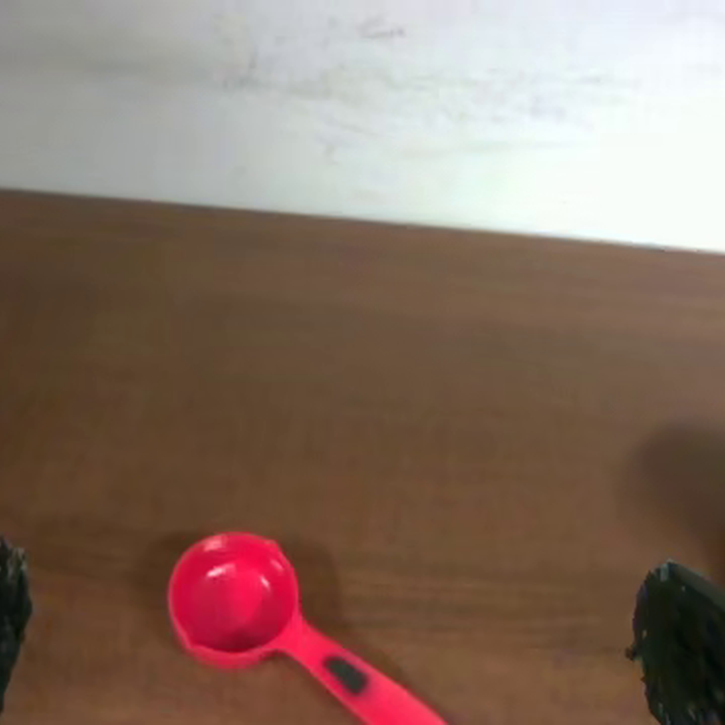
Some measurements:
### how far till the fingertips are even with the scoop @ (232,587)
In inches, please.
roughly 6.6 in

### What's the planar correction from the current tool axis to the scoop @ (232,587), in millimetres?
left: 54 mm, then down: 165 mm

